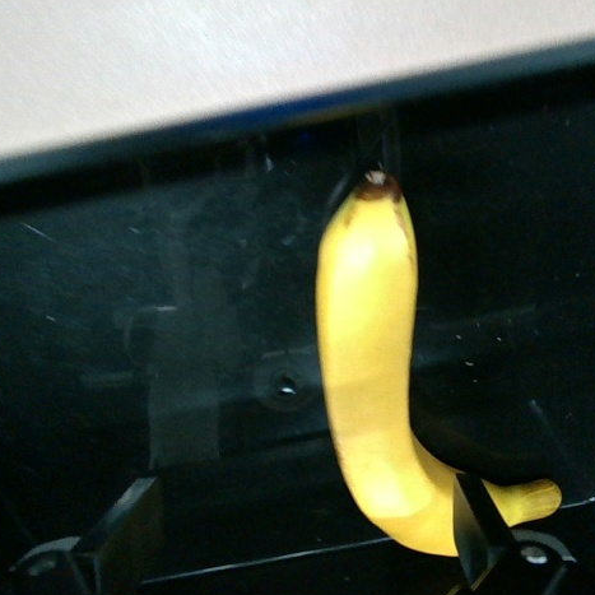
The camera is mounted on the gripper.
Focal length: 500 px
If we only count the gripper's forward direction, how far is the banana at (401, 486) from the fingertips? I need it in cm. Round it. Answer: 4 centimeters
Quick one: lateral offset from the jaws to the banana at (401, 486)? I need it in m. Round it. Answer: right by 0.04 meters
